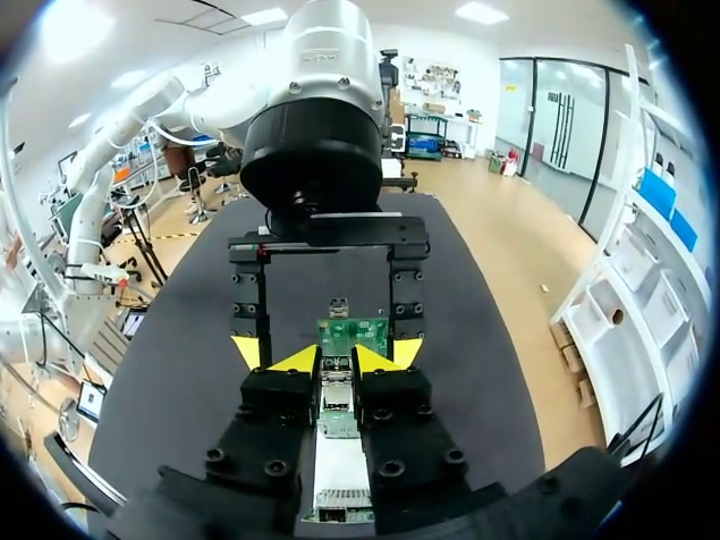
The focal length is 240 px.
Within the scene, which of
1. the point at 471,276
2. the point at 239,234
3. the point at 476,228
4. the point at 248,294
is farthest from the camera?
the point at 476,228

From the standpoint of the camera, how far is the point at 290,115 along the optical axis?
3.06 inches

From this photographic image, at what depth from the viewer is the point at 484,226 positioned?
1.94m

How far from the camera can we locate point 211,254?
48.8 centimetres

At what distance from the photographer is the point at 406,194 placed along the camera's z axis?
0.69m

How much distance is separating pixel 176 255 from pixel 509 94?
5296mm

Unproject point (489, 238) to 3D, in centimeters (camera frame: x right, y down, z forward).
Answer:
(108.7, -25.1, 179.3)

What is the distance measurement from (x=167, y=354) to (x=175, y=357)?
0.02m

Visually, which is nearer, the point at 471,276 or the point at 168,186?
the point at 471,276

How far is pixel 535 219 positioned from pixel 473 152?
2142mm

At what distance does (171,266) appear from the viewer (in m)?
1.63

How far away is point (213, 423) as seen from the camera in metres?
0.22

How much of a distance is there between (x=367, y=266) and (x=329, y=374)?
1.089 feet

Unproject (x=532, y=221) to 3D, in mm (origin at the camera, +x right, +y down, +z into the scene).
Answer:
(1846, -489, 2034)

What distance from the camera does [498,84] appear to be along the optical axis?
2.71m

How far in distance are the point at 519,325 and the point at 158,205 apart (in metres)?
4.56

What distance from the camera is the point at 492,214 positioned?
6.879 ft

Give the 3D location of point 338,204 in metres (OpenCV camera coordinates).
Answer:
(-0.012, -0.035, 0.127)

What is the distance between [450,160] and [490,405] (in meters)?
3.93

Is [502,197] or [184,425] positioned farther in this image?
[502,197]

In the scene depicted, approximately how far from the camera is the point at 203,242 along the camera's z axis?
52.7cm

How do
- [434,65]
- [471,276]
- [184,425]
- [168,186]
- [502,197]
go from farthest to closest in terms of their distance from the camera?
[168,186] → [434,65] → [502,197] → [471,276] → [184,425]
